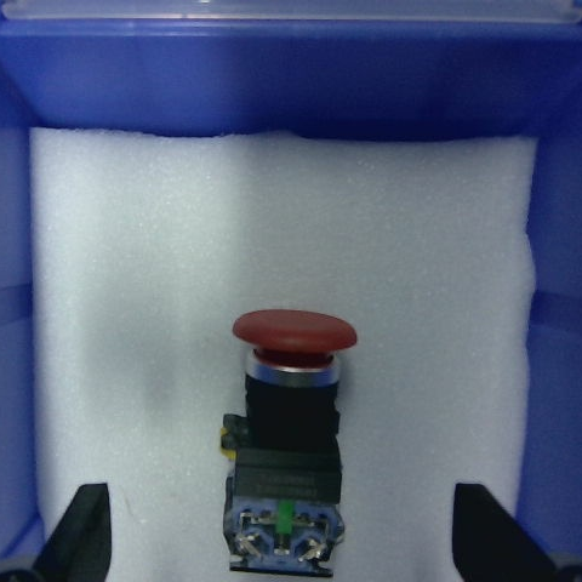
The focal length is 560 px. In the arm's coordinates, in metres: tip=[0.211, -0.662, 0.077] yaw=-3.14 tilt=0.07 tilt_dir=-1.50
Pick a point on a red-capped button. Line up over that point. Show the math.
Red-capped button: at (277, 330)
Where the gripper would land: (285, 483)
Error right in the picture ~ -0.002 m
Error up in the picture ~ 0.046 m
Picture right, in the arm's axes = (cos(yaw), sin(yaw)) = (cos(-3.14), sin(-3.14)) = (-1.000, -0.002)
Picture up, in the arm's axes = (-sin(yaw), cos(yaw)) = (0.002, -1.000)
Move = error right * picture right + error up * picture up = -0.002 * (-1.000, -0.002) + 0.046 * (0.002, -1.000) = (0.002, -0.046) m
Goal = tip + move = (0.211, -0.662) + (0.002, -0.046) = (0.213, -0.708) m
Distance to move = sqrt(0.002**2 + (-0.046)**2) = 0.046 m
Lined up before moving (within 0.02 m)? 0.046 >= 0.02, so no
